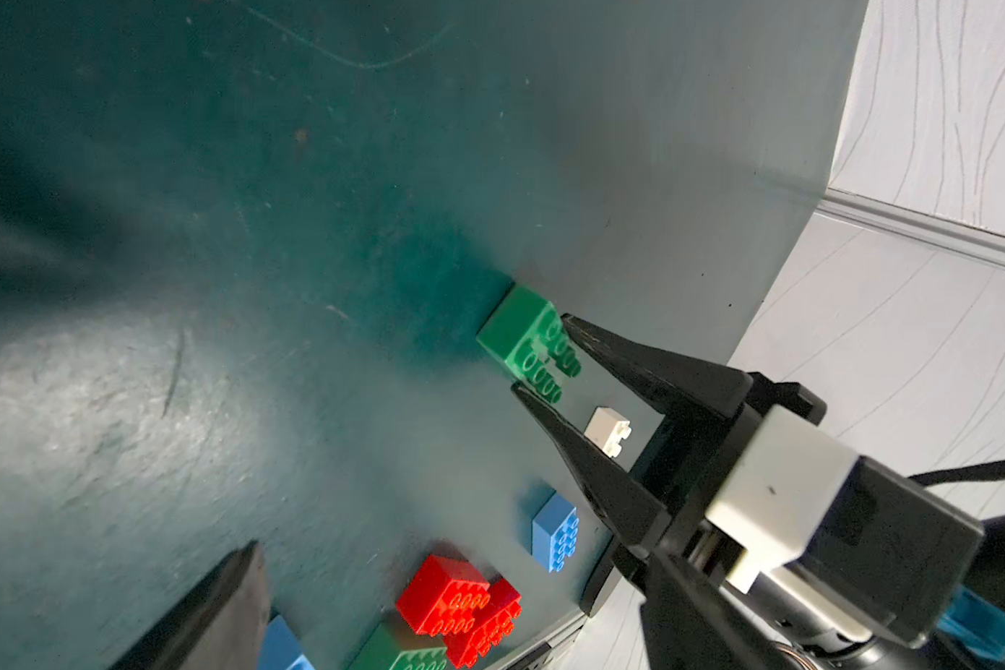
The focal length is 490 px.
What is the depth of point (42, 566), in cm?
11.6
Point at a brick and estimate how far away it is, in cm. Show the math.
Pixel: (525, 340)
Endpoints: (512, 374), (558, 314)
Apparent span = √((558 − 512)² + (374 − 314)²) = 76 px
Real span ≈ 3.2 cm
Distance from the camera = focal length × real span ÷ apparent span = 490 × 3.2 ÷ 76 = 20.6 cm
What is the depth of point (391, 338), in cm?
17.1
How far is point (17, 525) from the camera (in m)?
0.11
